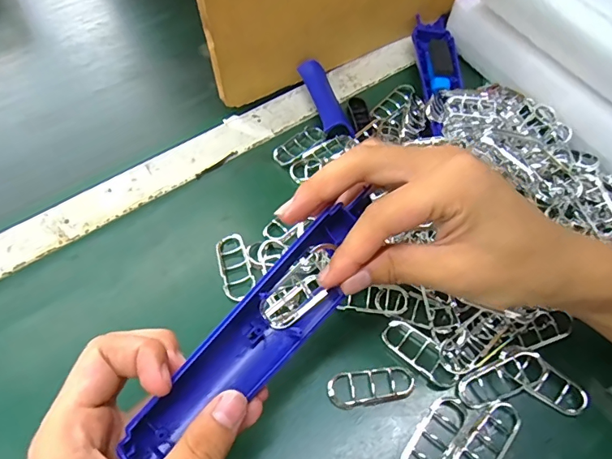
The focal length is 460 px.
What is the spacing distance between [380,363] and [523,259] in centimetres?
12.2

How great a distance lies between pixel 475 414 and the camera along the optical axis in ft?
0.909

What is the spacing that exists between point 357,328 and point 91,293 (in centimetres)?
18.7

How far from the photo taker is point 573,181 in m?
0.322

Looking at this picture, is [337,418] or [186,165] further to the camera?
[186,165]

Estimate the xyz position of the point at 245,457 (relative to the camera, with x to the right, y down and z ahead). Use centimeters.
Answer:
(-3.5, 13.2, 26.6)

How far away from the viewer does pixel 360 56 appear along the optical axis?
45.3 centimetres

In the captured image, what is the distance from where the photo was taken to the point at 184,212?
361 millimetres

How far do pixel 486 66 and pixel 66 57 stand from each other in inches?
16.57

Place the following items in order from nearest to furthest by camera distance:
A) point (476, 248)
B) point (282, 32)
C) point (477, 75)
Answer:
1. point (476, 248)
2. point (282, 32)
3. point (477, 75)

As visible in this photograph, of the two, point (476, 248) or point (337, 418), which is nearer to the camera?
point (476, 248)

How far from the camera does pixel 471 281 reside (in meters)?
0.218

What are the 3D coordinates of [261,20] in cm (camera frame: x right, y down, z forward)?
(-3.6, -16.8, 37.0)

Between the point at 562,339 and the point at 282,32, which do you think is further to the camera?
the point at 282,32

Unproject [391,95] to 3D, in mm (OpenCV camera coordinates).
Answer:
(79, -123, 421)

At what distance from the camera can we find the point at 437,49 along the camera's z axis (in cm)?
42.2

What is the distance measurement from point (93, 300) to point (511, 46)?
39.0cm

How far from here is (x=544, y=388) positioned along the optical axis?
0.284 m

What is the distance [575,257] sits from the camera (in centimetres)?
21.7

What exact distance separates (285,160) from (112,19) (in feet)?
0.946

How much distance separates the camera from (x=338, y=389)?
0.922 ft

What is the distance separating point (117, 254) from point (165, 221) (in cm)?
4.3

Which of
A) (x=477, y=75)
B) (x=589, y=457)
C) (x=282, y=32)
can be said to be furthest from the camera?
(x=477, y=75)
